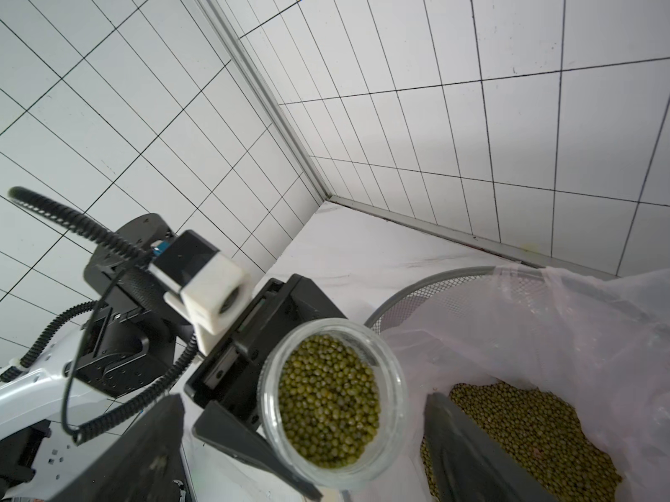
Input: What's the range from the camera to the bin seen at (433, 300) (cm)? Number only.
Output: 28.1
Input: How far off is pixel (602, 161) from whoever took this picture (cm)? Number only.
Output: 36.0
Input: How far off is pixel (533, 369) from whoever took this picture (cm)? Number only.
Output: 32.9
Input: I want to know how far pixel (459, 246) is from the camera. [cm] Number only.
Output: 61.0
